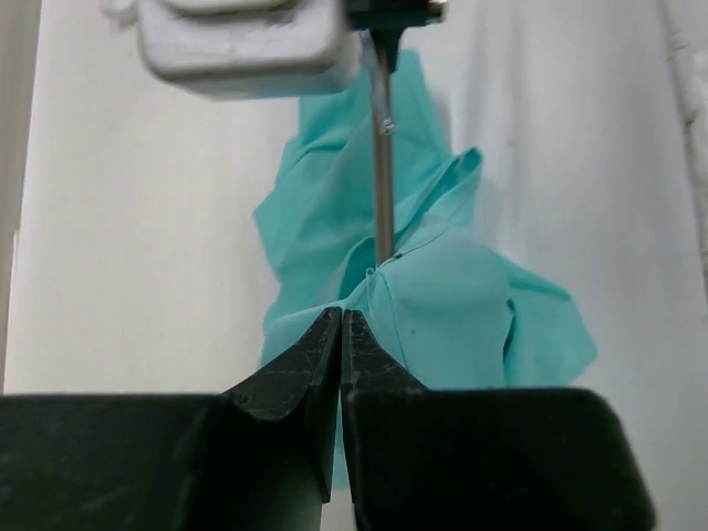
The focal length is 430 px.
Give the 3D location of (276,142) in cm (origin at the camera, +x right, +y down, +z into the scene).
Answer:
(-7.9, -12.6, 41.9)

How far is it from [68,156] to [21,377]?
0.270 m

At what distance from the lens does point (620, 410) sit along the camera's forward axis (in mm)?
290

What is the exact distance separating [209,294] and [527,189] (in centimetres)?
30.2

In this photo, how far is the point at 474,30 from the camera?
0.363 metres

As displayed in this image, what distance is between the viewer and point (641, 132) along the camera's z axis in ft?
1.012

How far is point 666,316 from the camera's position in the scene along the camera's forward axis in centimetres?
28.8

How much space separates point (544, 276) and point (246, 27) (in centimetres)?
28.9

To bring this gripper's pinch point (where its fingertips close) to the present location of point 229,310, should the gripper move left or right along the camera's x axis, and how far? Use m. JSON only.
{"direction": "left", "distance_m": 0.116}

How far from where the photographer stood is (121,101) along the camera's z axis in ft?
1.658

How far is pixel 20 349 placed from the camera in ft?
1.672

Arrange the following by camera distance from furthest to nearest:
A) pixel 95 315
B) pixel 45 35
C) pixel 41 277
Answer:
pixel 45 35 → pixel 41 277 → pixel 95 315

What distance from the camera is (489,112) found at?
349 mm

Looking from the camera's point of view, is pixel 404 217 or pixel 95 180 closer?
pixel 404 217

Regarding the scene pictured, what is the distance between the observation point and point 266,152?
16.59 inches

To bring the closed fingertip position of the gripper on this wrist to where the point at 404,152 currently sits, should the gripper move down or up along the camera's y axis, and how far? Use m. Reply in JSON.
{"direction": "up", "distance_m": 0.112}

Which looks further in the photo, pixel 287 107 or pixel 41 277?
pixel 41 277

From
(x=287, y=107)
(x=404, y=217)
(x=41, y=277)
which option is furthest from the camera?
(x=41, y=277)

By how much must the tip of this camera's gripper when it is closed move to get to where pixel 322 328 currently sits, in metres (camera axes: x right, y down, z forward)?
(-0.004, 0.000, -0.028)

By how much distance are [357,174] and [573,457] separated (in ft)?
1.033

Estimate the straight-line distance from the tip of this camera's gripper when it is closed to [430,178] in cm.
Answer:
21.7

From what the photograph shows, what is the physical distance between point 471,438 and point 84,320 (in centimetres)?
54.7

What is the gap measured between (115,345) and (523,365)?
0.406 metres

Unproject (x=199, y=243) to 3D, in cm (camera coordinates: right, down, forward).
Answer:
(-15.9, -2.8, 43.5)

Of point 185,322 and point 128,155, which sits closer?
point 185,322

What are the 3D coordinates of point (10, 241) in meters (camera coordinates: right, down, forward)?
(-0.441, -0.038, 0.544)

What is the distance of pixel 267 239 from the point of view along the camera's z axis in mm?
363
